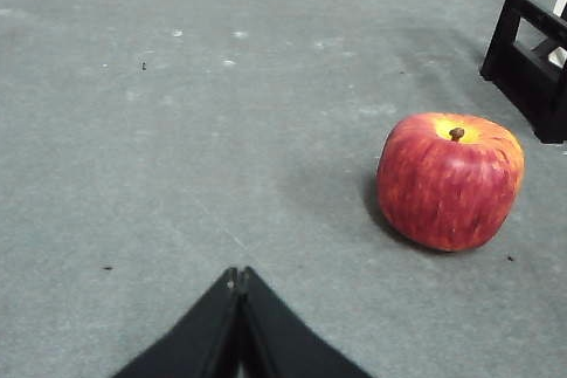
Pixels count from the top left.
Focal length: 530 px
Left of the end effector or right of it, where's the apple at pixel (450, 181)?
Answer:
It's right for the apple at pixel (450, 181).
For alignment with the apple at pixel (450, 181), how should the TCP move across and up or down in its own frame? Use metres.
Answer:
Shift 0.104 metres right and 0.022 metres down.
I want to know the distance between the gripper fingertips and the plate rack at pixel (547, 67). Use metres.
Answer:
0.383 metres from the fingertips.
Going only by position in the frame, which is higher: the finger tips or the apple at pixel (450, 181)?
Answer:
The apple at pixel (450, 181) is higher in the frame.
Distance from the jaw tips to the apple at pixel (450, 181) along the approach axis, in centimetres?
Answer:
12.9 centimetres in the pointing direction.
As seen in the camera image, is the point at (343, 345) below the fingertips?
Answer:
Yes.
